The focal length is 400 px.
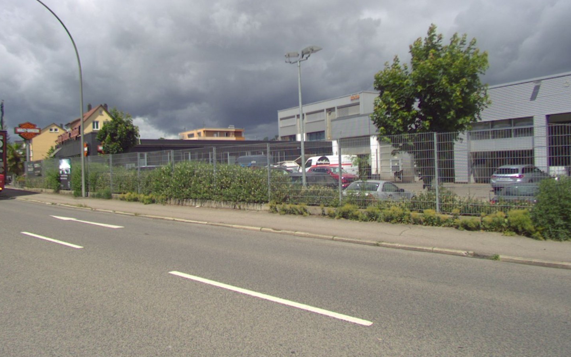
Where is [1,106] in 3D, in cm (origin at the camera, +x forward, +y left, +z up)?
(3482, 2698, 667)

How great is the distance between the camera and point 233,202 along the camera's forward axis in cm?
1350

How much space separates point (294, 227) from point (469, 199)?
411 cm

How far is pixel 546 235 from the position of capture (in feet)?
26.7

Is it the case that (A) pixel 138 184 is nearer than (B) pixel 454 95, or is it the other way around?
(B) pixel 454 95

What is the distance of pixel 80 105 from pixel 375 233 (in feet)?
57.5

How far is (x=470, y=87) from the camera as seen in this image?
1115 centimetres

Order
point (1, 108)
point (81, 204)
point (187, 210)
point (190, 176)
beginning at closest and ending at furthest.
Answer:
point (187, 210) → point (190, 176) → point (81, 204) → point (1, 108)

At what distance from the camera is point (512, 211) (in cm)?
881

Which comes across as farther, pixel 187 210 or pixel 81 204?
pixel 81 204

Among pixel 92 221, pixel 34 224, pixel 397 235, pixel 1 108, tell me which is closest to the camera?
pixel 397 235

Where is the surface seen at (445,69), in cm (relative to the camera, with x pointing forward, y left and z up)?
(1217, -469, 313)

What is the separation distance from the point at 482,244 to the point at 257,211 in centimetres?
671

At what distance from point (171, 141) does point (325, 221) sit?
126 feet

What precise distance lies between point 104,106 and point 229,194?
60341 millimetres

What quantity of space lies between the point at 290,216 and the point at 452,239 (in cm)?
467

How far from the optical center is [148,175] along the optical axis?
54.8ft

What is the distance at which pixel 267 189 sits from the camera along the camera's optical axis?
12743 mm

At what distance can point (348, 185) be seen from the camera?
1098 centimetres

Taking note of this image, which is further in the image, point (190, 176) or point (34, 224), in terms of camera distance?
point (190, 176)

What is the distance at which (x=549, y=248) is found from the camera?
7259mm

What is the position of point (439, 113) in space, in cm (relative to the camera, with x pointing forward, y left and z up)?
(1119, -414, 173)

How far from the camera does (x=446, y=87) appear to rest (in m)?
10.7
